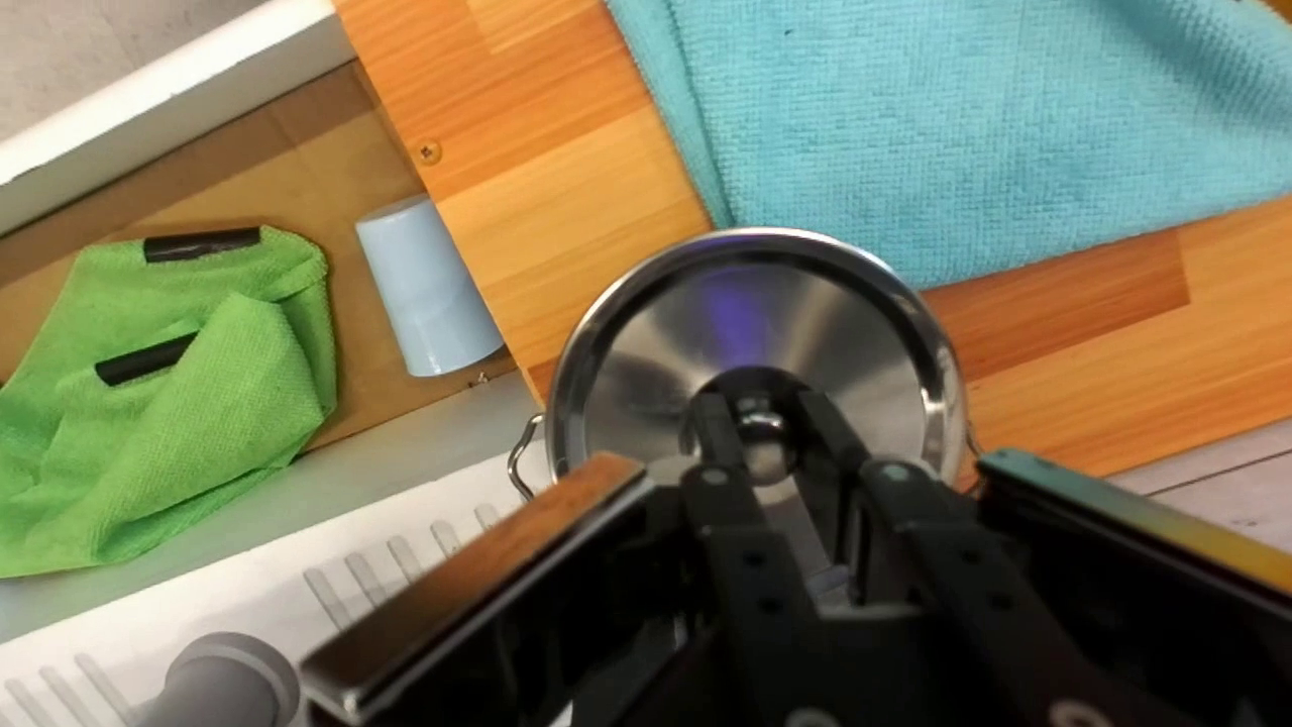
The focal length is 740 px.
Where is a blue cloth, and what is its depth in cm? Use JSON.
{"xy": [970, 131], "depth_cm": 21.0}
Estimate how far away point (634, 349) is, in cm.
17.6
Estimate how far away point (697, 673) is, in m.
0.08
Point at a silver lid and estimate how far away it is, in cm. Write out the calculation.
Location: (742, 312)
Edge pixels: (565, 352), (956, 354)
Apparent size = √((956 - 565)² + (354 - 352)²) = 391 px
True size ≈ 9.1 cm
Distance from the camera = focal length · true size / apparent size = 740 · 9.1 / 391 = 17.2 cm
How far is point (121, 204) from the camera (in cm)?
31.4
